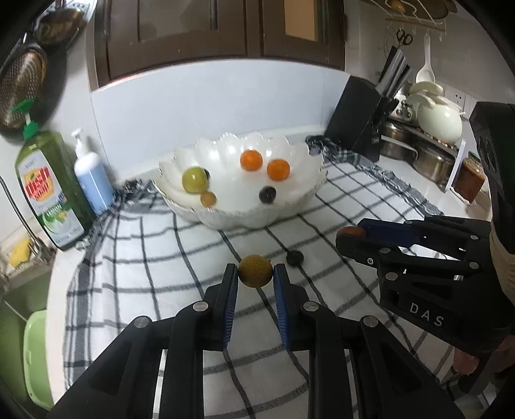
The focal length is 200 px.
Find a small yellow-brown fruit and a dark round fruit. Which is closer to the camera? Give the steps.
Small yellow-brown fruit: at (255, 271), depth ≈ 11.9 cm
Dark round fruit: at (267, 194), depth ≈ 31.1 cm
Depths: 11.9 < 31.1
Closer: small yellow-brown fruit
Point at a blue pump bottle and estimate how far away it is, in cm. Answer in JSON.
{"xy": [92, 180], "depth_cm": 26.2}
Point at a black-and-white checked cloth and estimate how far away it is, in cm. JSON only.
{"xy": [154, 258], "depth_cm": 25.2}
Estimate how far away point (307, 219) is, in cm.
30.5
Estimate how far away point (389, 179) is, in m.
0.403
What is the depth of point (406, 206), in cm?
32.6
